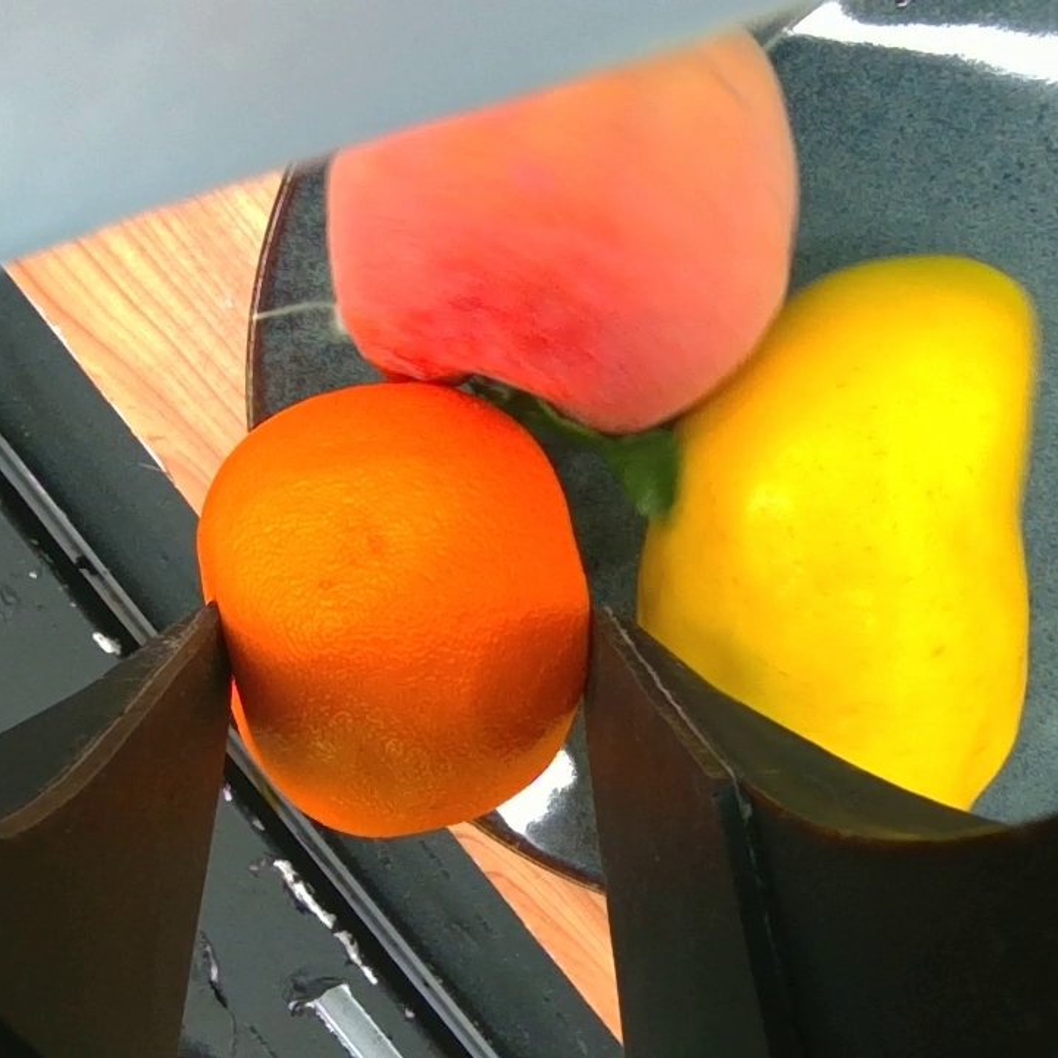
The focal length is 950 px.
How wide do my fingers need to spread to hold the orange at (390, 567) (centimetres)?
Approx. 5.3 cm.
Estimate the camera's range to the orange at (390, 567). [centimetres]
Approx. 12.8 cm.
